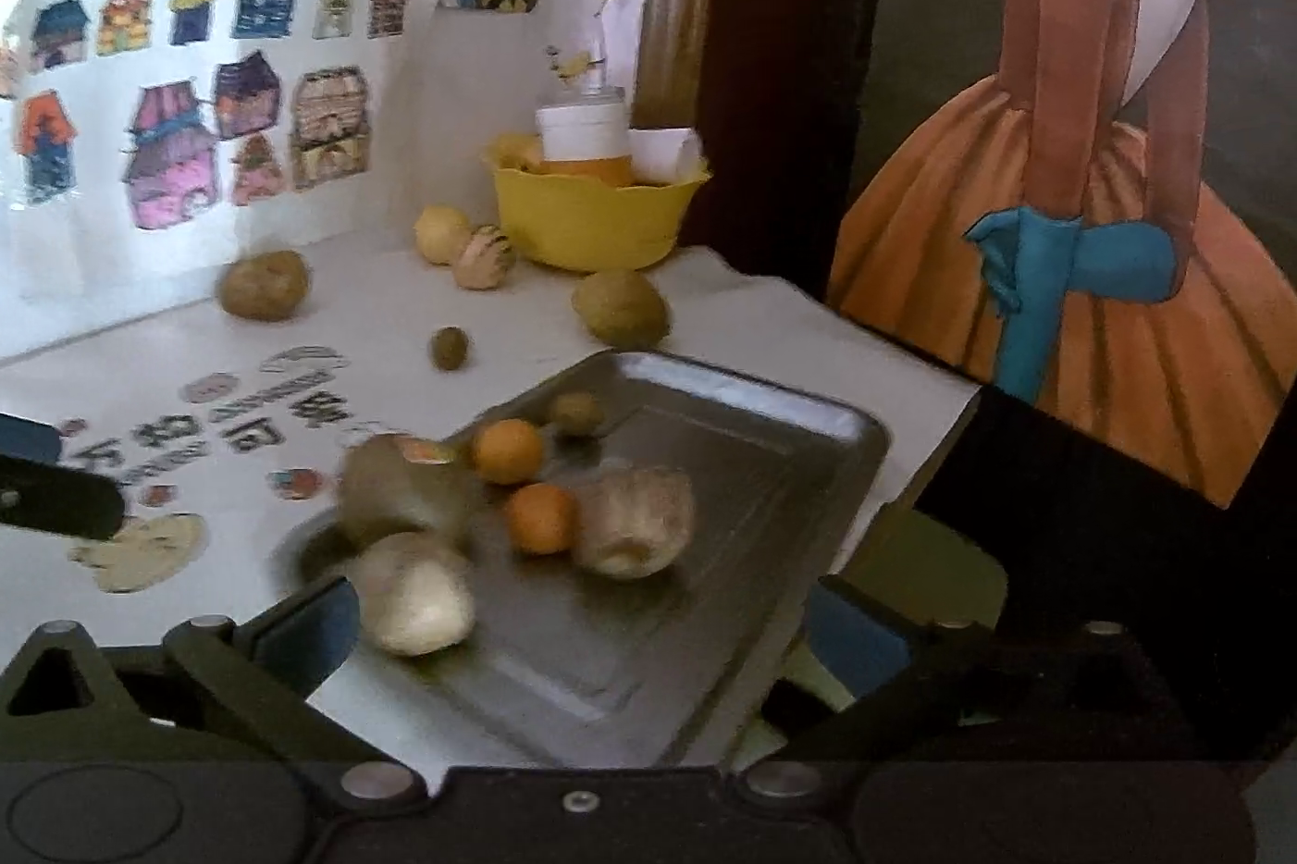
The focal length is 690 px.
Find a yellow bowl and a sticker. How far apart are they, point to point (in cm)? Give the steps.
Yellow bowl: at (565, 221), depth ≈ 56.9 cm
Sticker: at (169, 179), depth ≈ 43.9 cm
Offset across the image ≈ 30.2 cm
Depth offset = 56.9 − 43.9 = 13.0 cm
Total distance = √(offset across the image² + depth offset²) = √(30.2² + 13.0²) = 32.9 cm
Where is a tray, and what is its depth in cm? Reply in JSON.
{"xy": [575, 668], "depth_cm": 26.0}
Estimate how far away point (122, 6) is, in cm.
34.0
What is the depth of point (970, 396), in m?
0.50
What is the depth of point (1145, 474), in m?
0.60
